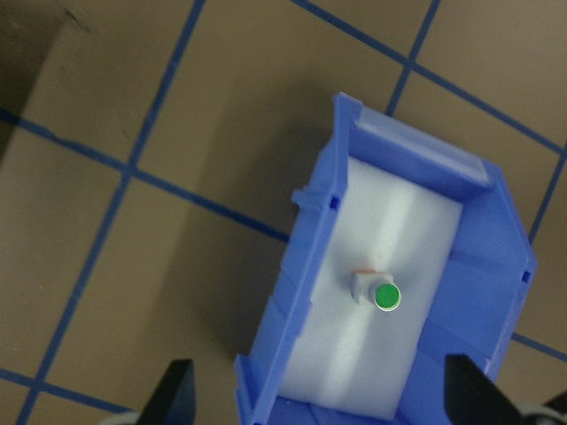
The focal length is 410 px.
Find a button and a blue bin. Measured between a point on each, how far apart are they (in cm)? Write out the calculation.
Button: at (380, 294), depth ≈ 42.9 cm
Blue bin: at (310, 266), depth ≈ 33.3 cm
Difference in the image plane ≈ 8.9 cm
Depth difference = 42.9 − 33.3 = 9.6 cm
Distance = √(difference in the image plane² + depth difference²) = √(8.9² + 9.6²) = 13.1 cm
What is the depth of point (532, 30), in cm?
50.3
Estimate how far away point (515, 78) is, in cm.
50.3
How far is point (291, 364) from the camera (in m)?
0.463
